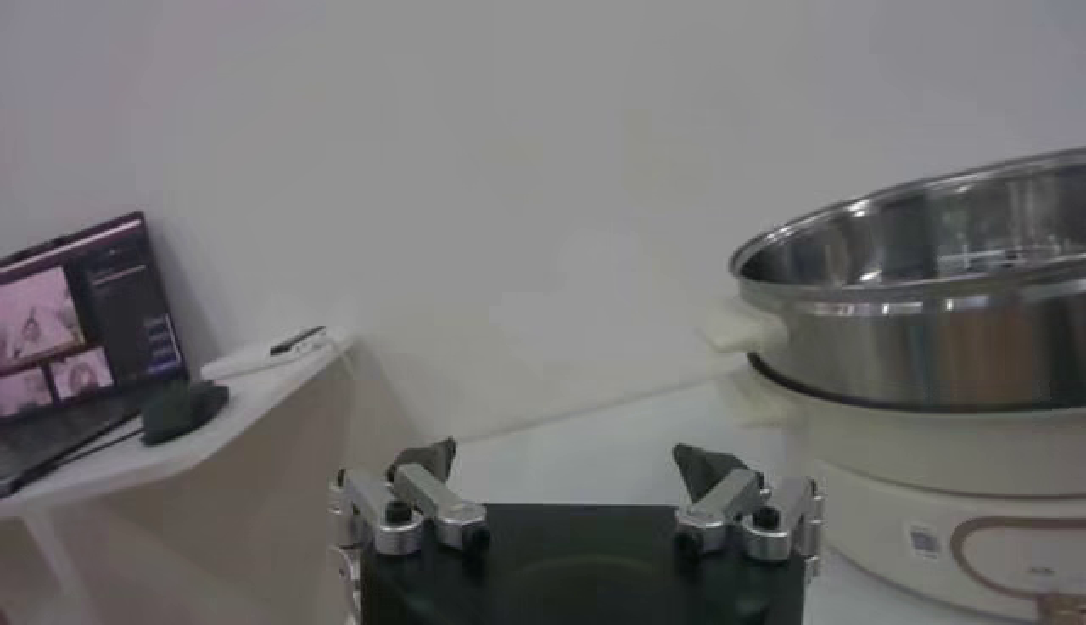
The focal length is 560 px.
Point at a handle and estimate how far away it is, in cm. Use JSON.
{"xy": [740, 328], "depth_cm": 37.3}
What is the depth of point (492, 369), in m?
0.799
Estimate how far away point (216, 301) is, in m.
0.820
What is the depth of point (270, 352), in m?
0.735
